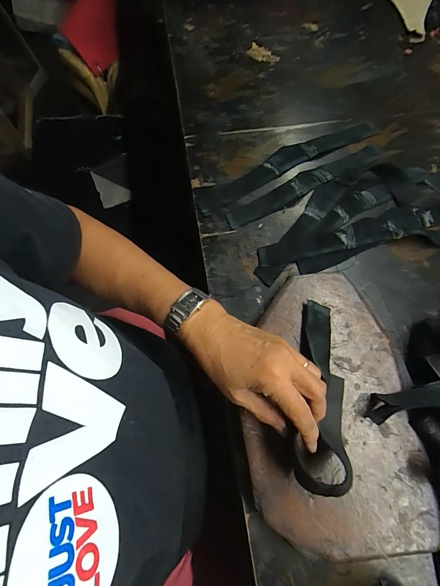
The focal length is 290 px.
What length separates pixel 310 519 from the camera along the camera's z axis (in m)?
0.264

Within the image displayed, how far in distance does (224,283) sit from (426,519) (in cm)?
30.2

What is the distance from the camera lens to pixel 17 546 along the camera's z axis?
14.4 cm

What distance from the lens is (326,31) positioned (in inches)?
20.61

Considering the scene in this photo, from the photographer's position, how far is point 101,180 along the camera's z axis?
0.716 metres

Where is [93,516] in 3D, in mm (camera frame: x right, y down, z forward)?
(-78, 138, 180)

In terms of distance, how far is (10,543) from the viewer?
0.468ft

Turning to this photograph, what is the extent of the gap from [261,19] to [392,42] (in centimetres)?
23.4

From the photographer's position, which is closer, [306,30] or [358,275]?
[358,275]

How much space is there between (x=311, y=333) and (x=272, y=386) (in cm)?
9.9

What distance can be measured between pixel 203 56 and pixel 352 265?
45.3 centimetres

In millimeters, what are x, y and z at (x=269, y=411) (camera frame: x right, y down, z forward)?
(46, 109, 268)

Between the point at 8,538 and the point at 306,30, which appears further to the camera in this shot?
the point at 306,30

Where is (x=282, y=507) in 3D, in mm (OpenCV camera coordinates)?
(57, 196, 266)

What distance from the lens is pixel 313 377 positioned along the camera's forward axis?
0.841 feet

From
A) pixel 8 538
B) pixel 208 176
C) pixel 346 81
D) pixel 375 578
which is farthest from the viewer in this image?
pixel 346 81

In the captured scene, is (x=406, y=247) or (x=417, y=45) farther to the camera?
(x=417, y=45)

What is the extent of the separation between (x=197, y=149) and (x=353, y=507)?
48.4 centimetres

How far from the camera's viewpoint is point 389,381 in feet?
1.008

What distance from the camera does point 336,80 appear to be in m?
0.481

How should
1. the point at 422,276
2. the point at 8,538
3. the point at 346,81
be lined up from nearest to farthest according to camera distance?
the point at 8,538
the point at 422,276
the point at 346,81

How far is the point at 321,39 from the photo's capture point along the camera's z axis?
517mm

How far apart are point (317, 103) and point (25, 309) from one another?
509 millimetres
